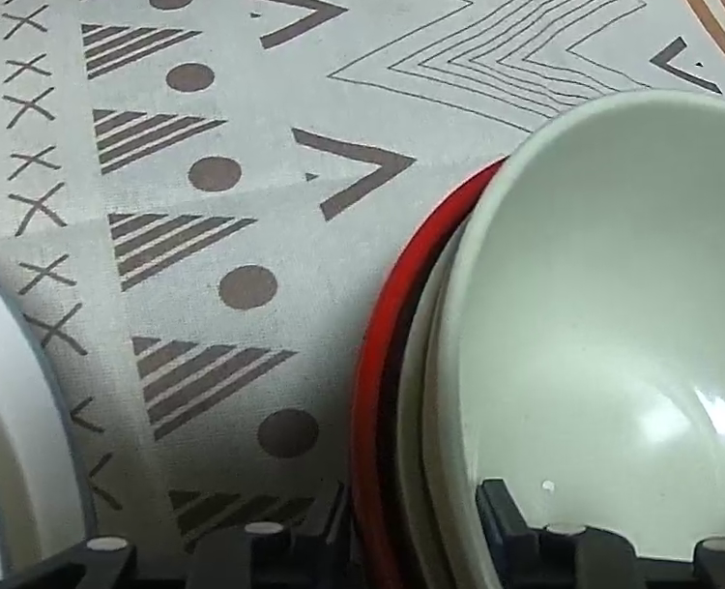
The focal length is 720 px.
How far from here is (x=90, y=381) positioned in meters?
0.196

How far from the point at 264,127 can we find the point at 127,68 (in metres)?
0.059

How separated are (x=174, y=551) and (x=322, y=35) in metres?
0.200

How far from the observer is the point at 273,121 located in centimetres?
25.1

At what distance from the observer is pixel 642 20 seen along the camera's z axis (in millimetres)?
336

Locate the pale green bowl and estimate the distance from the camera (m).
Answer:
(697, 338), 0.186 m

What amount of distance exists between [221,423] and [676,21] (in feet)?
1.042

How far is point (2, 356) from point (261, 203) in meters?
0.106

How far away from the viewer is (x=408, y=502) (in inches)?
4.59

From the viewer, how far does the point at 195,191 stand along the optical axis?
0.232m

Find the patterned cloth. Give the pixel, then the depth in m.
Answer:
[194,87], 0.252 m

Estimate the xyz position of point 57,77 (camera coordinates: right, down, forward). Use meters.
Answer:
(-0.113, -0.080, 0.241)

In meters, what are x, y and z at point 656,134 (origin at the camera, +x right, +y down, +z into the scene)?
(0.066, -0.037, 0.151)

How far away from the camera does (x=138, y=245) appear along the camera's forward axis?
8.60 inches

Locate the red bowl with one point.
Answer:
(373, 358)

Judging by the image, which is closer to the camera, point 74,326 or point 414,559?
point 414,559

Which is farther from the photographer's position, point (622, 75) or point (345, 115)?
point (622, 75)

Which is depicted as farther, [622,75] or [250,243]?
[622,75]

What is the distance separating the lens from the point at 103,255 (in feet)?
0.702

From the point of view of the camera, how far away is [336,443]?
0.205 m
